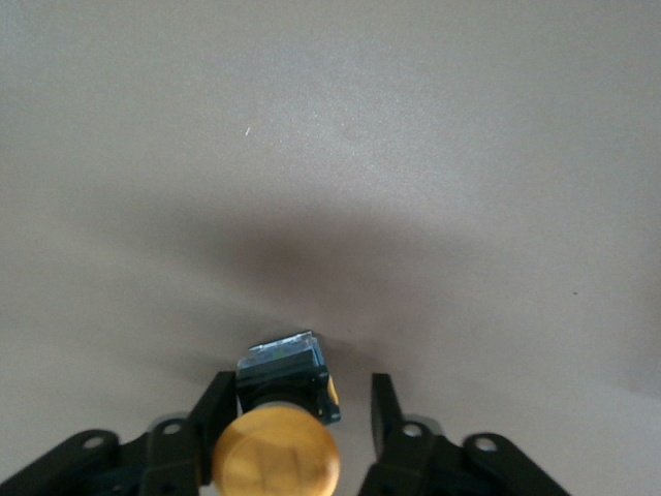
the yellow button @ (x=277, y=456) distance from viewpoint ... 0.117m
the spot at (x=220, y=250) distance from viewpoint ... 0.189m
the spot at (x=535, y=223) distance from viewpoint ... 0.186m
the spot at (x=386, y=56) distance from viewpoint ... 0.176m
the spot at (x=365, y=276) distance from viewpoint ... 0.191m
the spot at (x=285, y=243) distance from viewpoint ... 0.189m
